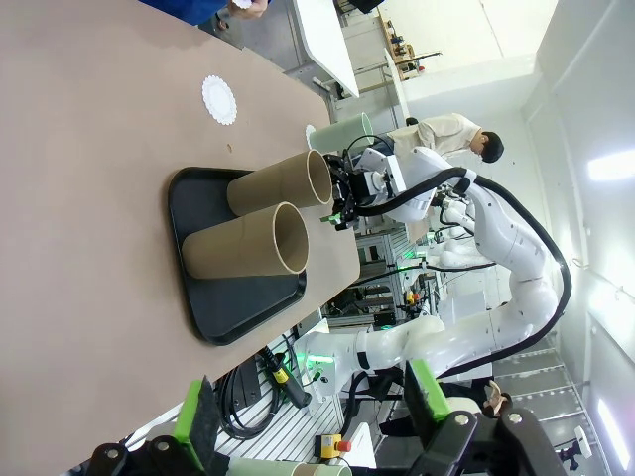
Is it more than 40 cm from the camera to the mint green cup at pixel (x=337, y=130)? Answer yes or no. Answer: Yes.
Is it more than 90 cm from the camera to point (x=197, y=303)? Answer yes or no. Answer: No.
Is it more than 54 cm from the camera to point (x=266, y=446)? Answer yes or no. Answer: Yes.
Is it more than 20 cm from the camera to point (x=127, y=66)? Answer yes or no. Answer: Yes.
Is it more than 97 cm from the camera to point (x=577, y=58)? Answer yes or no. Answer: Yes.
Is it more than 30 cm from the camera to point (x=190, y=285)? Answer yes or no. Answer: Yes.
